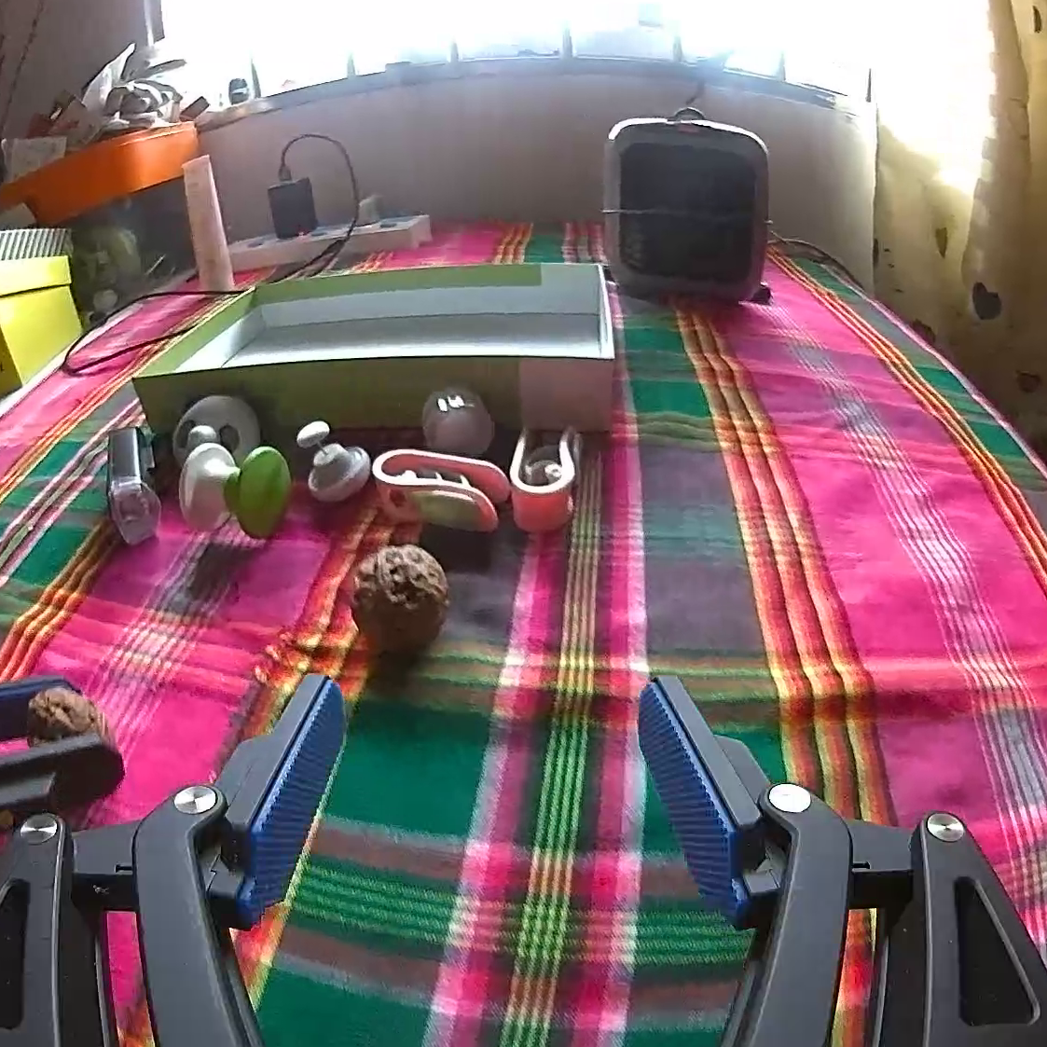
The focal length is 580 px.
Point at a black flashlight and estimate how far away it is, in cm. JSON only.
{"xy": [131, 478], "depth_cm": 19.8}
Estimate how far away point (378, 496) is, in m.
0.218
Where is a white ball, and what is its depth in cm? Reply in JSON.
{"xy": [458, 419], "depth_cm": 21.5}
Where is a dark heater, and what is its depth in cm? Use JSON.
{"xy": [683, 212], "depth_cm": 32.4}
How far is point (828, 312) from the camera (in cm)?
36.5
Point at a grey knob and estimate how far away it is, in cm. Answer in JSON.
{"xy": [334, 465], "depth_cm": 20.6}
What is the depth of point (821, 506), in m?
0.194
